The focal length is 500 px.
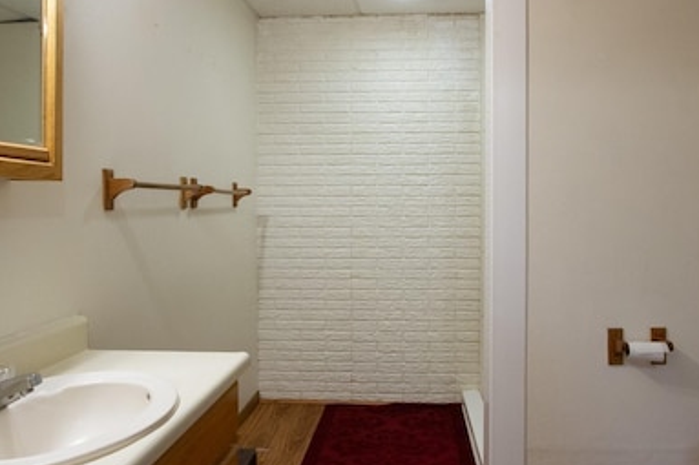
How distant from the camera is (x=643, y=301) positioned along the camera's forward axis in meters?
1.70

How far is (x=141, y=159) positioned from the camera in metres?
1.72

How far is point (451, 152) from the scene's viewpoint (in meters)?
2.90

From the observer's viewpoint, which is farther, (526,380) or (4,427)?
(526,380)

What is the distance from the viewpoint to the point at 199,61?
7.17ft

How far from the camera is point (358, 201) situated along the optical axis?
3.00 m

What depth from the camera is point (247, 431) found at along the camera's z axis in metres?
2.71

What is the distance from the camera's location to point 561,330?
1.73 meters

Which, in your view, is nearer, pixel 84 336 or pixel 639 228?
pixel 84 336

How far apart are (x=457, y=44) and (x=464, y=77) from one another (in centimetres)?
20

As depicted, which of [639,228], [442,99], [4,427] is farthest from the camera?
[442,99]

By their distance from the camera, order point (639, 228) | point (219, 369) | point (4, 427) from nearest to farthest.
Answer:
point (4, 427) → point (219, 369) → point (639, 228)

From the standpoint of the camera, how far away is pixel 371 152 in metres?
2.96

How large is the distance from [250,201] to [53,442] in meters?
1.99

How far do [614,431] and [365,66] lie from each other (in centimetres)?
224

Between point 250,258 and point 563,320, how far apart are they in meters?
1.81

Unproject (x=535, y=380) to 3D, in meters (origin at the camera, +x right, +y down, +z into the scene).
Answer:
(0.66, 0.52, 1.75)

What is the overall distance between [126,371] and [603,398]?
1528mm

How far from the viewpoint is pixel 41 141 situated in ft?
3.82

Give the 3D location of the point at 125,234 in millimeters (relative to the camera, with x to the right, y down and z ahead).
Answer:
(-717, 1, 1652)

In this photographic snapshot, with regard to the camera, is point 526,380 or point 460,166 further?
point 460,166

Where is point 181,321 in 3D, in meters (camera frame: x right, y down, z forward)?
(-0.66, 0.35, 2.04)

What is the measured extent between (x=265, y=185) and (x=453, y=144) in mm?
1163
